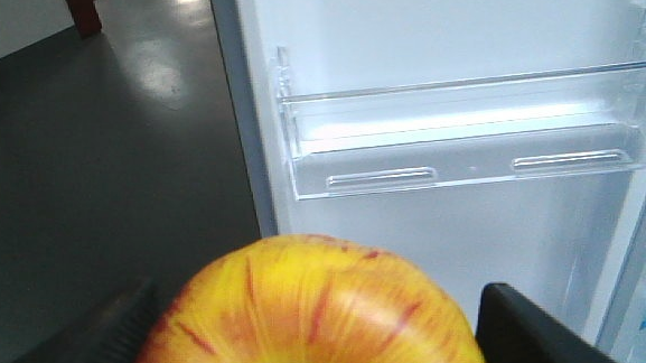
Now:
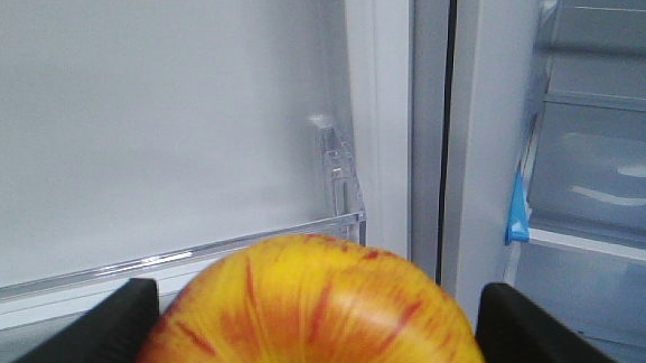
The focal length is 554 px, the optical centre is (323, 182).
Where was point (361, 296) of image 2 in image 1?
moved
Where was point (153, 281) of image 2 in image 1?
on the gripper
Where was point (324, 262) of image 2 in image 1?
moved
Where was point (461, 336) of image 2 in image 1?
on the gripper
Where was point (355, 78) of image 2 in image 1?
out of view
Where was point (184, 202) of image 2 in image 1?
[492, 71]
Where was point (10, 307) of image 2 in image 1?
[366, 133]
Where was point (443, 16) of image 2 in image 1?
out of view
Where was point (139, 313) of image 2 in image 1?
on the gripper
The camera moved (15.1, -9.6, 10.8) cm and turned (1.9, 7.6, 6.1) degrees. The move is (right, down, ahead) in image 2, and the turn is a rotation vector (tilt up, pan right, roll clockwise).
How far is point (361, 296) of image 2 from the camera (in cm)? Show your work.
Match in image 1: it moved, so can't triangulate
Depth: about 8.8 cm
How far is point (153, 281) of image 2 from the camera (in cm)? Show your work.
Match in image 1: it moves with the camera, so can't triangulate
Depth: about 10.8 cm
